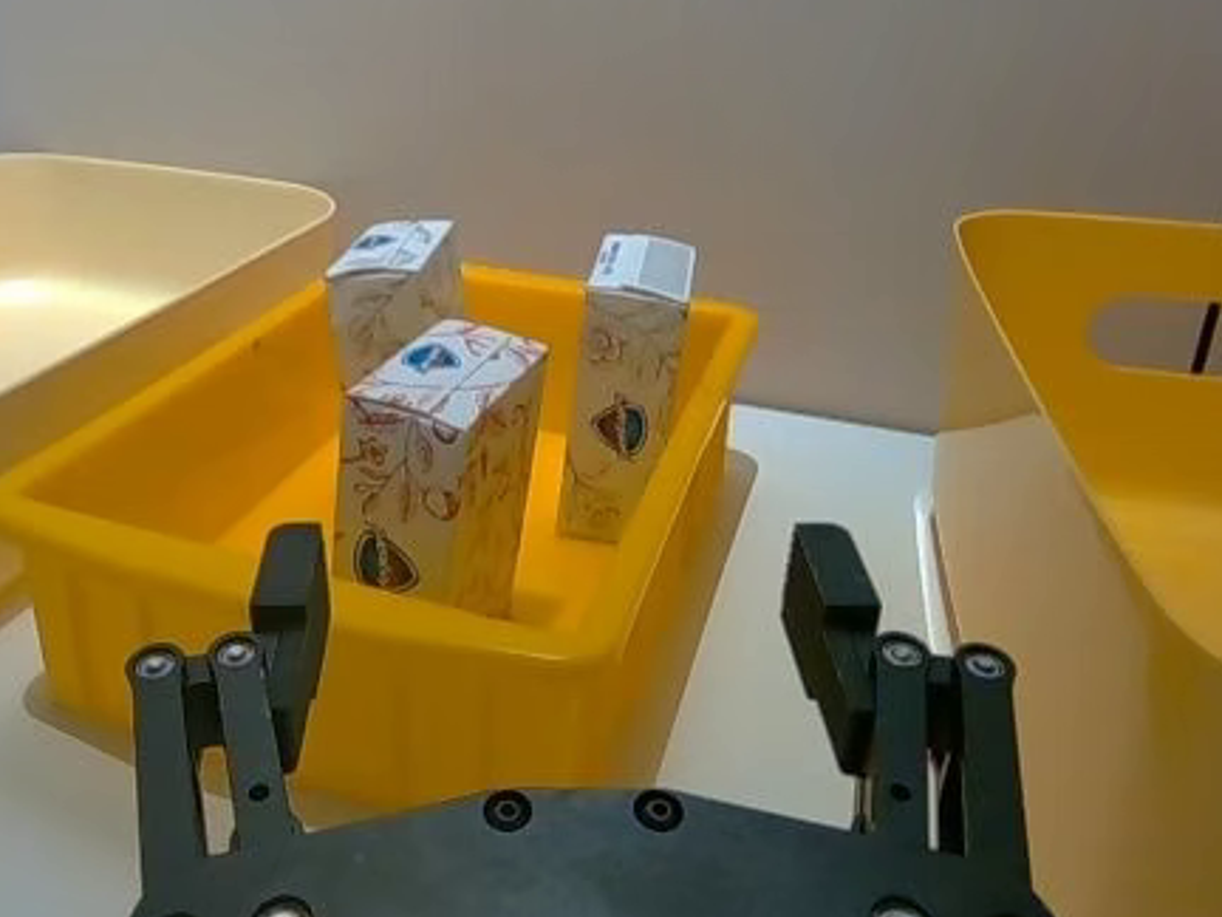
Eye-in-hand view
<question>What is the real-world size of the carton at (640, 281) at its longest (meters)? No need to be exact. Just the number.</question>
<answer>0.11</answer>
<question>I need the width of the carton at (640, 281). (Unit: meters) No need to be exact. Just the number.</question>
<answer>0.03</answer>
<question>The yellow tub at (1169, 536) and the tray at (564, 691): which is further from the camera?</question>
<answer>yellow tub</answer>
